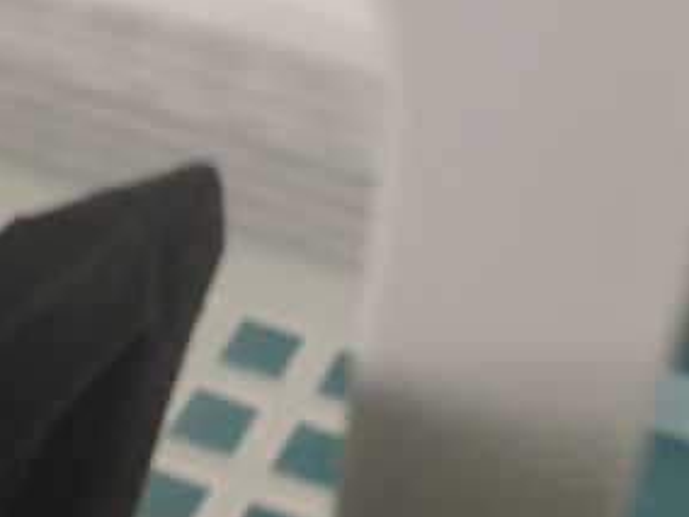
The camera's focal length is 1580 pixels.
Check: the point at (590, 37) nearer than 0.1 m to camera? Write 1 for yes and 0 for no. 1
Distance of the point at (105, 214) from the lens? 0.135 m
The point at (316, 277) vs the point at (544, 207): is the first one farther from the camera? Write 1 for yes and 0 for no. 1
Need depth of the point at (343, 297) from the camera. 0.243 m
